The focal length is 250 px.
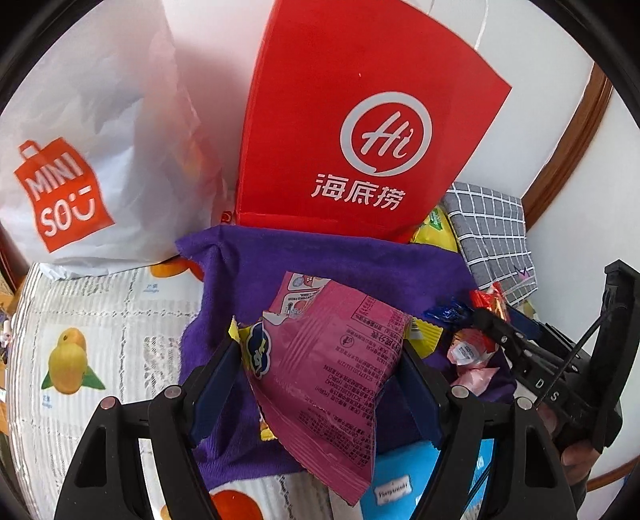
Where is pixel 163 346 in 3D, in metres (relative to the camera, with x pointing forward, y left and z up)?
(0.171, 0.127, -0.057)

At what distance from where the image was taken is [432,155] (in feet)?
0.634

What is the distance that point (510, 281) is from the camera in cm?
34.3

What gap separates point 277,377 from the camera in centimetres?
9.9

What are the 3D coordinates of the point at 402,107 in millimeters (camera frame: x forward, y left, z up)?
(149, -67, 132)

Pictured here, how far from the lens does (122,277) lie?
0.190 m

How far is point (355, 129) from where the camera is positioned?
164mm

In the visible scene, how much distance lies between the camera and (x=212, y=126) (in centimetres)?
23.0

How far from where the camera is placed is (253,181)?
0.191 metres

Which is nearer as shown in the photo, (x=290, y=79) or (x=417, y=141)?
(x=290, y=79)

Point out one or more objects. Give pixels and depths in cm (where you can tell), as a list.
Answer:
- white Miniso bag (80, 152)
- fruit-print tablecloth (72, 360)
- blue pack (404, 480): 11.0 cm
- purple towel (320, 256): 26.0 cm
- red bag (360, 140): 17.4 cm
- pink snack packet (332, 372): 9.4 cm

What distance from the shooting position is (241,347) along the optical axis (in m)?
0.110

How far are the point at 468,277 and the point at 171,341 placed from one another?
36.1cm

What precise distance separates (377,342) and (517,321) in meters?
0.189

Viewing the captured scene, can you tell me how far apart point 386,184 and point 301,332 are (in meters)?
0.176

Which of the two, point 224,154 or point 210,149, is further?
point 224,154

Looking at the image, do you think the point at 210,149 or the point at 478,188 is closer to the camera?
the point at 210,149

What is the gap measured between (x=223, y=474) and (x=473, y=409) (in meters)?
0.139
